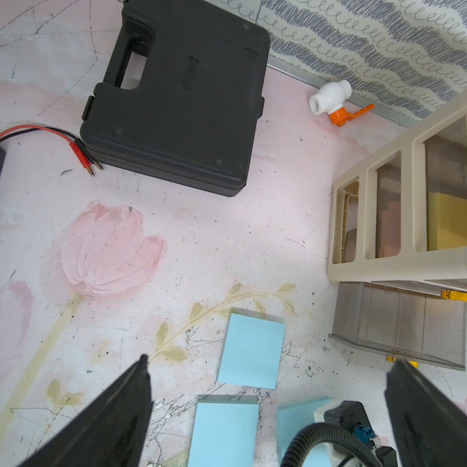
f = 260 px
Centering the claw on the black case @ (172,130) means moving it 112mm left and 44mm up.
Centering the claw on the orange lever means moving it 122mm right and 45mm up.
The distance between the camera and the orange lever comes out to 446mm.
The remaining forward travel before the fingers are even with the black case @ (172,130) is 256mm.
